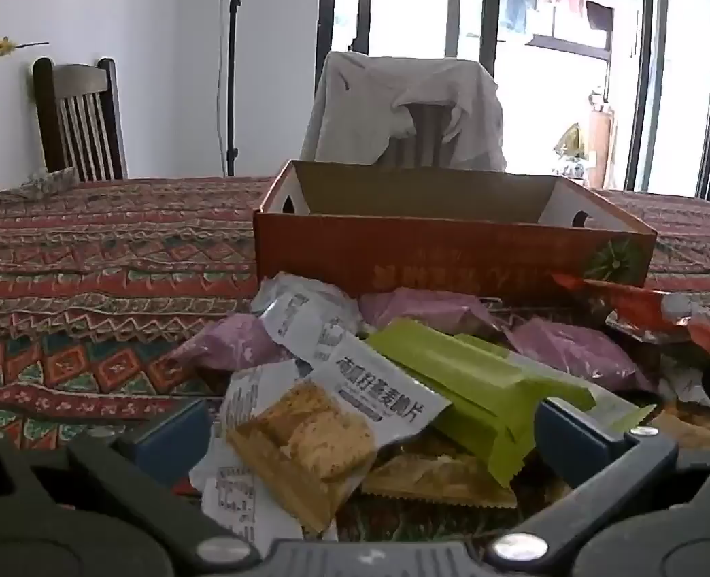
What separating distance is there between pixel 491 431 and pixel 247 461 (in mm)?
102

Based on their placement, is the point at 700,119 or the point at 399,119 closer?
the point at 399,119

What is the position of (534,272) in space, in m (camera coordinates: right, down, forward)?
(0.142, -0.012, 0.386)

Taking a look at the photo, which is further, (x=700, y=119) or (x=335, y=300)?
(x=700, y=119)

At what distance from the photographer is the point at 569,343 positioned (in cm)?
28.2

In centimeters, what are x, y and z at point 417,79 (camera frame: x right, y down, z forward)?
(16.5, -56.3, 129.0)

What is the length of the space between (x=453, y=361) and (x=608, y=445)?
14.9 centimetres

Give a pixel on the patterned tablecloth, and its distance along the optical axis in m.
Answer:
(59,314), 0.351 m

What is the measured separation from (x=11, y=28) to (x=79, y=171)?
0.373 meters

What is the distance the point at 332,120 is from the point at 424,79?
0.274m

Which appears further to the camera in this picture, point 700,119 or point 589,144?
point 589,144

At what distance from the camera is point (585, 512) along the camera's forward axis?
0.212 ft

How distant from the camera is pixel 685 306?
276mm

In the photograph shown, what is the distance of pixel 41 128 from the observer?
81.6 centimetres

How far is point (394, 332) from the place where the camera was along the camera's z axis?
28.6cm

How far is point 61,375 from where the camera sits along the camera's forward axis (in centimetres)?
28.1

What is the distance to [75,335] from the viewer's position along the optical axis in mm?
326

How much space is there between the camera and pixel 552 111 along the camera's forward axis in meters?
3.693

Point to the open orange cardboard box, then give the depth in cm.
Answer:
(446, 246), 37.5 cm
